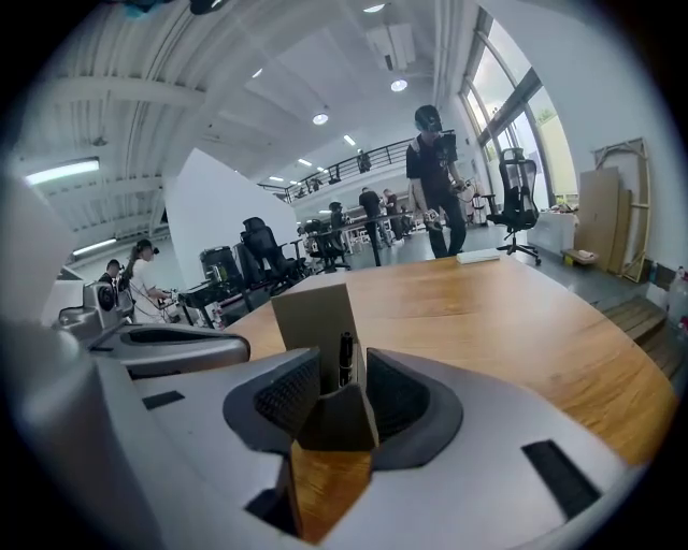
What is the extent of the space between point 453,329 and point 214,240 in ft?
12.496

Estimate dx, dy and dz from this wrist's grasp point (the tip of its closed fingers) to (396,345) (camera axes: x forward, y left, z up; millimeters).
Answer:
(170, -100, -84)

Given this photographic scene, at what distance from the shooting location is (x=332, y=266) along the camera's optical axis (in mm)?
2921

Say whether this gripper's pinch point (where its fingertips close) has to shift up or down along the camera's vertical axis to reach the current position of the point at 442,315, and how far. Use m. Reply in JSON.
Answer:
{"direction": "down", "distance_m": 0.043}

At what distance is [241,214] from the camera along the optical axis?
3.540m

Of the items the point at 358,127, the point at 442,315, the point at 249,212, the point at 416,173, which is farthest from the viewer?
the point at 358,127

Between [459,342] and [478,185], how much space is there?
561.8cm

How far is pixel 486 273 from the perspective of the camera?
42.4 cm

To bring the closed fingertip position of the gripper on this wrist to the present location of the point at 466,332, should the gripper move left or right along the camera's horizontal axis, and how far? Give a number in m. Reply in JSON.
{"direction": "right", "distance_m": 0.226}

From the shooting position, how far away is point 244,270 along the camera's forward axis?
10.849 feet

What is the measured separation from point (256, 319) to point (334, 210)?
7.722 feet

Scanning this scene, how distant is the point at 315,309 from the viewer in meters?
0.166

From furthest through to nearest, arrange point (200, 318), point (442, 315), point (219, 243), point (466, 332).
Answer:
point (219, 243), point (200, 318), point (442, 315), point (466, 332)

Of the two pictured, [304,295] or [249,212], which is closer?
[304,295]

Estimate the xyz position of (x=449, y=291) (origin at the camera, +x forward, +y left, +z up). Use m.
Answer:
(0.399, -0.287, -0.056)

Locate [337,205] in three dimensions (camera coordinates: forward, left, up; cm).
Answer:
(257.2, 14.0, 108.7)

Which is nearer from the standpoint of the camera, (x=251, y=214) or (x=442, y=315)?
(x=442, y=315)

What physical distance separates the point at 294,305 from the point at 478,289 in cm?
45.4

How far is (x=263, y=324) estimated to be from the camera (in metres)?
0.490

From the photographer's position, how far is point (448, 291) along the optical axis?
40.1cm

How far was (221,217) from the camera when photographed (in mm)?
2964

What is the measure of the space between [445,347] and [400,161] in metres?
6.752

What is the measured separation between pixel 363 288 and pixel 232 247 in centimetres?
364.2

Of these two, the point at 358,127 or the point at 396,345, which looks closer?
the point at 396,345

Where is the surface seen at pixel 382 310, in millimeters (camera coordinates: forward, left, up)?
(412, -96, -104)

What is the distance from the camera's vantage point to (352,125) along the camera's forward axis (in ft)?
16.939

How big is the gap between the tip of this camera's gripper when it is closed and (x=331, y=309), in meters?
0.061
